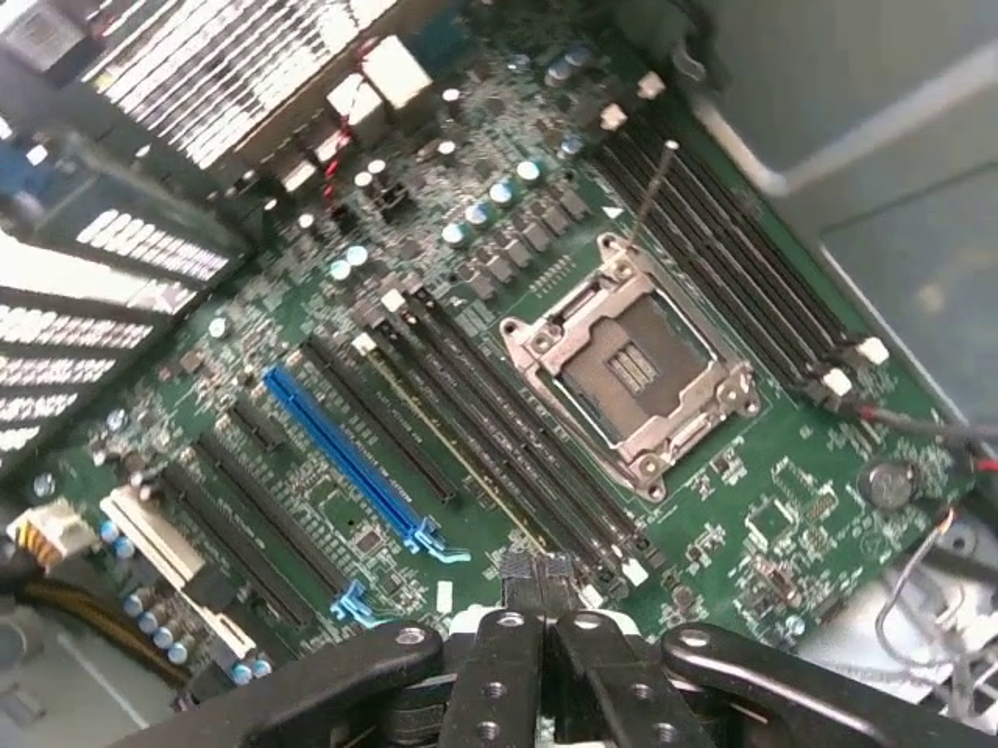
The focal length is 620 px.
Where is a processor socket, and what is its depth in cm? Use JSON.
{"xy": [626, 359], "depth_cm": 26.8}
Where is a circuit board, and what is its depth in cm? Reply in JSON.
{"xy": [757, 530], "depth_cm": 27.3}
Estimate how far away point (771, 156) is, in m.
0.255
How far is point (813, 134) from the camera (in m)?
0.225
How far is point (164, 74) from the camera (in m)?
0.174
